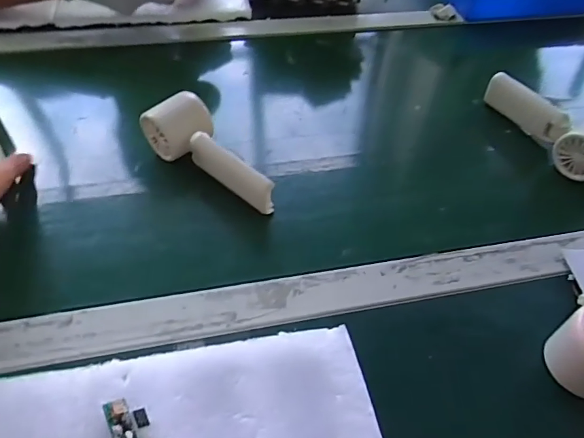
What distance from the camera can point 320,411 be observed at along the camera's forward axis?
301 millimetres

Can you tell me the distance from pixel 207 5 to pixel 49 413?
1.925ft

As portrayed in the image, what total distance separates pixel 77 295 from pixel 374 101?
0.604 meters

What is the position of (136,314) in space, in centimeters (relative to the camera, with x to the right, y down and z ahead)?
(-12.4, 7.6, 36.6)

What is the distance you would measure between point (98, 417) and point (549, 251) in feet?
1.327

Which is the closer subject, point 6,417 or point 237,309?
point 6,417

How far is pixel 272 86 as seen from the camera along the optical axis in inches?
35.28

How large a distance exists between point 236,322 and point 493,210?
342 mm

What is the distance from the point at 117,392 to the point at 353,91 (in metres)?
0.684

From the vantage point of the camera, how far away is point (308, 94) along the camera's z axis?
0.877m

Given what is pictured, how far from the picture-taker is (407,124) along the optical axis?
0.745 metres

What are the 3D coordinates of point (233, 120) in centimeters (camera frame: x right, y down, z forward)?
(-12.1, -20.5, 95.0)

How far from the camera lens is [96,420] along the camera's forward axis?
11.43 inches

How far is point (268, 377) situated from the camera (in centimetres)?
31.2

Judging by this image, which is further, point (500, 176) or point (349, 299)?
point (500, 176)

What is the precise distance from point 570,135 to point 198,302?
0.418 meters

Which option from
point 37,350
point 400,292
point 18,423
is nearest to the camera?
point 18,423

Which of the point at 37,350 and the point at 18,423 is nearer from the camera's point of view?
the point at 18,423

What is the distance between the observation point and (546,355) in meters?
0.357

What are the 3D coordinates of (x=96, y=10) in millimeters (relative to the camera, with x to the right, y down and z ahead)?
(-282, -302, 664)

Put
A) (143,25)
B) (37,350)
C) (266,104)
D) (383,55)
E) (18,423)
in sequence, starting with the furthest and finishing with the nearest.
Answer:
(266,104) → (383,55) → (143,25) → (37,350) → (18,423)

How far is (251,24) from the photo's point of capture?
68.2 centimetres

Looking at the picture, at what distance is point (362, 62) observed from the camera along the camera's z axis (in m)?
0.821
